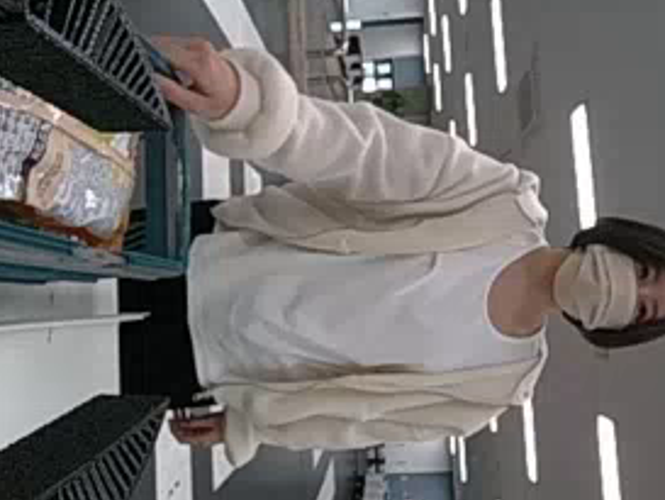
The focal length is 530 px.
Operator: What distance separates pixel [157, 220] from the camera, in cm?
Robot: 54.2 cm.
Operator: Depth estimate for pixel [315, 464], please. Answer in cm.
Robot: 675.5 cm.
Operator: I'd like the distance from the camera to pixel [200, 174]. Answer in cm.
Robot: 324.3 cm.
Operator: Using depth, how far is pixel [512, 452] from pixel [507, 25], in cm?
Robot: 554.7 cm.
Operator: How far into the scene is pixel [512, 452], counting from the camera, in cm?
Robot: 709.8 cm.
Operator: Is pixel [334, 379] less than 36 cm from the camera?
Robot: No.
